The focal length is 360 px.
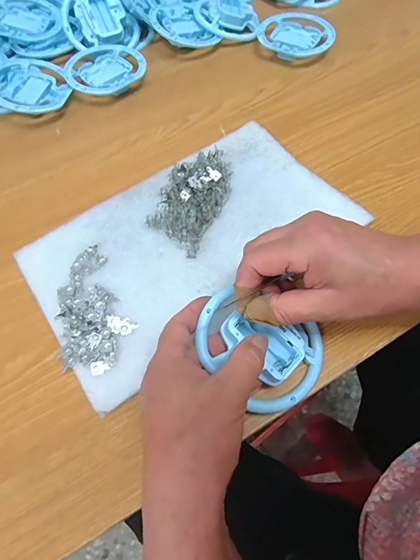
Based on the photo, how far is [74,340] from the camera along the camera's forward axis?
0.304m

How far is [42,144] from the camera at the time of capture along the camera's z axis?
44.2cm

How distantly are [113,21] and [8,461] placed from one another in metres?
0.558

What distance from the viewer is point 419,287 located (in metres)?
0.229

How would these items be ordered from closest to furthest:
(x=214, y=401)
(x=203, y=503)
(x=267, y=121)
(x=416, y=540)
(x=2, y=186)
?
(x=203, y=503)
(x=214, y=401)
(x=416, y=540)
(x=2, y=186)
(x=267, y=121)

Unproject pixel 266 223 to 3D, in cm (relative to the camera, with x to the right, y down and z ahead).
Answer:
(5.6, -5.6, 36.0)

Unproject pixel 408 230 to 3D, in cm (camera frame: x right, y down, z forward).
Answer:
(19.9, -5.0, 36.3)

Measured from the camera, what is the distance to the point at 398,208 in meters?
0.379

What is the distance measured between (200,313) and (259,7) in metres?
0.587

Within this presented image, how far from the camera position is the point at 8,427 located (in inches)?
11.31

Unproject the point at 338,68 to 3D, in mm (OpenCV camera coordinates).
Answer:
(181, -298, 510)

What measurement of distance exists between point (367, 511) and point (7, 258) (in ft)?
1.408

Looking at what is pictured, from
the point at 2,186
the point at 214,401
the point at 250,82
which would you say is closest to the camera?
the point at 214,401

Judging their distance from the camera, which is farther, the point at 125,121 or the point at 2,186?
the point at 125,121

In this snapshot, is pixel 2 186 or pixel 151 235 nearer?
pixel 151 235

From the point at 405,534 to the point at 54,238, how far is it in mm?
411

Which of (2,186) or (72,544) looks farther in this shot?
(2,186)

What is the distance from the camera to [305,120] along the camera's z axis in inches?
17.89

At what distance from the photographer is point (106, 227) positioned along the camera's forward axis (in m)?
0.366

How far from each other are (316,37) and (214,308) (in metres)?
0.459

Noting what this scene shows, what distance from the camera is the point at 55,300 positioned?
0.324 metres

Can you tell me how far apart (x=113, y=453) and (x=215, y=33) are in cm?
56.0

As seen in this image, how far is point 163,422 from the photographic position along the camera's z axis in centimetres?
20.7
